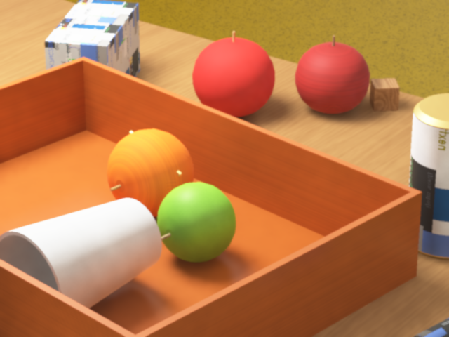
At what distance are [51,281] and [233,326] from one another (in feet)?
0.58

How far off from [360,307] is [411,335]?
0.05 metres

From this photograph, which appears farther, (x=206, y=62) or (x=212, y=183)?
(x=206, y=62)

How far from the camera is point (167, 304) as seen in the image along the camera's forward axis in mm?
1151

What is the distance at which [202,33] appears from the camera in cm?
403.6

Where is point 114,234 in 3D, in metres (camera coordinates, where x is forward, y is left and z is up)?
(1.117, 0.082, -0.049)

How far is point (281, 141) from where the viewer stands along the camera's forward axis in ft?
4.10

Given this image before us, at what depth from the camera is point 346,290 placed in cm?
112.9

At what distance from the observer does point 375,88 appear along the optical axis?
1.48m

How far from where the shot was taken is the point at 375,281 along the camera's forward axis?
1.16 meters

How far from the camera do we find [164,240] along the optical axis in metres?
1.19

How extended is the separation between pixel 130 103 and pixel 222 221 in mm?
238

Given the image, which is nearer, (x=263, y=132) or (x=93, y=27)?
(x=263, y=132)

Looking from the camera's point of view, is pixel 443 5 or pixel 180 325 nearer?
pixel 180 325

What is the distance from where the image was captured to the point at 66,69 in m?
1.40

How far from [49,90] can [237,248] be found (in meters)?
0.27

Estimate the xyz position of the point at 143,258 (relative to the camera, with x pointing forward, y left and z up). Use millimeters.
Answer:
(1137, 61, -68)
